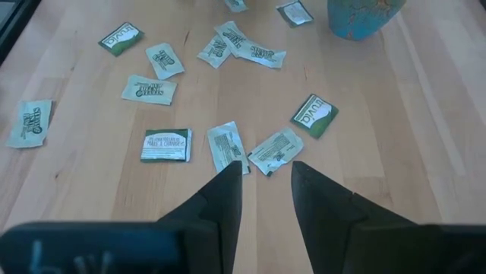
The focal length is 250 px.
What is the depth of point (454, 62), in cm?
35.1
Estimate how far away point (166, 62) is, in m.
0.326
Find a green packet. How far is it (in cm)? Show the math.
Location: (165, 148)
Edge pixels: (142, 146), (190, 145)
Apparent size = √((190 - 142)² + (146 - 145)²) = 48 px
Actual size ≈ 5.2 cm
Distance from the camera = focal length × actual size / apparent size = 250 × 5.2 / 48 = 27.1 cm
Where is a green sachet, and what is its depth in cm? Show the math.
Location: (29, 130)
Edge pixels: (17, 120), (47, 127)
Apparent size = √((47 - 17)² + (127 - 120)²) = 31 px
Actual size ≈ 3.6 cm
Distance from the camera = focal length × actual size / apparent size = 250 × 3.6 / 31 = 29.0 cm
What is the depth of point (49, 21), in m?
0.356
